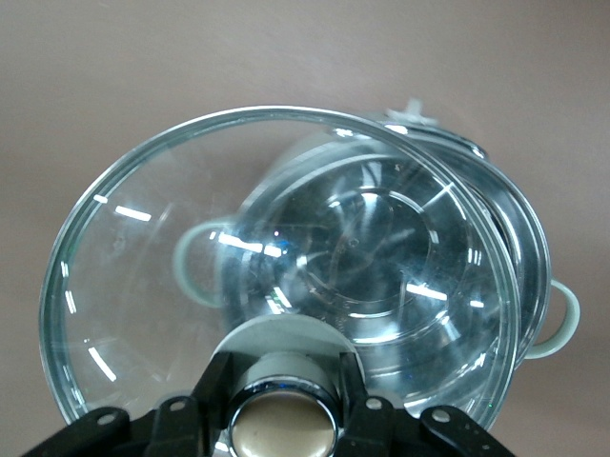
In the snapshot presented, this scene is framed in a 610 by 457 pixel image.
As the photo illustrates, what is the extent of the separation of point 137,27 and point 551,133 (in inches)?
16.00

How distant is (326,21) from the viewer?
1.095 ft

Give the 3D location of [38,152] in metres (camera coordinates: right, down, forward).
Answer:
(-0.278, -0.083, 0.378)

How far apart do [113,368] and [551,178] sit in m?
0.412

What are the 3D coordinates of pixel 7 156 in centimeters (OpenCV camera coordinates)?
(-31.2, -7.9, 38.0)

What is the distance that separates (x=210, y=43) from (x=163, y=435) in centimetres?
34.2

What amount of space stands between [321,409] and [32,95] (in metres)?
0.410

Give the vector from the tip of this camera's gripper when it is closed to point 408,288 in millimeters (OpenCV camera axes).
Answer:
(72, -27, 64)

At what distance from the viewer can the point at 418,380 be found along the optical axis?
0.683 ft

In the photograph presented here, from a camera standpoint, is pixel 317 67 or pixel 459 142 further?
pixel 317 67

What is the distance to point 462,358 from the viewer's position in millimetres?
203

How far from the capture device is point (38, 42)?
34.6cm

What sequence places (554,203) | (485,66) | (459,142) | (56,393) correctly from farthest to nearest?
1. (554,203)
2. (485,66)
3. (459,142)
4. (56,393)

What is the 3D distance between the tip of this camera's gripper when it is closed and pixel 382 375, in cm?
7.6

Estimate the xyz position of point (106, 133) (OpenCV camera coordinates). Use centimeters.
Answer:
(-20.4, -10.0, 37.0)

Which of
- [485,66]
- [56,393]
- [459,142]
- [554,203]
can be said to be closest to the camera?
[56,393]

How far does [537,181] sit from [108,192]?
1.253 feet

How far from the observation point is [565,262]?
0.394 metres

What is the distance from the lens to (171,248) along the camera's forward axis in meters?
0.272

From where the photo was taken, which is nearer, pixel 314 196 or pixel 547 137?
pixel 314 196

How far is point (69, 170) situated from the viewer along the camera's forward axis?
0.383 metres

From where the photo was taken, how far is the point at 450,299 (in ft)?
0.693

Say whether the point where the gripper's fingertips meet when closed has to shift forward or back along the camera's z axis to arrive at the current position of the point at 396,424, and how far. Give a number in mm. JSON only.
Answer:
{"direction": "back", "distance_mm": 53}

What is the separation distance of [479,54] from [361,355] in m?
0.294

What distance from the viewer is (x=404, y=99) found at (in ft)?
1.154

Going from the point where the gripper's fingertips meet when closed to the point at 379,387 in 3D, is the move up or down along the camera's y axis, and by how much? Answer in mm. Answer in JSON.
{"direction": "down", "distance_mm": 27}

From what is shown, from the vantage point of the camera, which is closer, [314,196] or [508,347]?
[508,347]
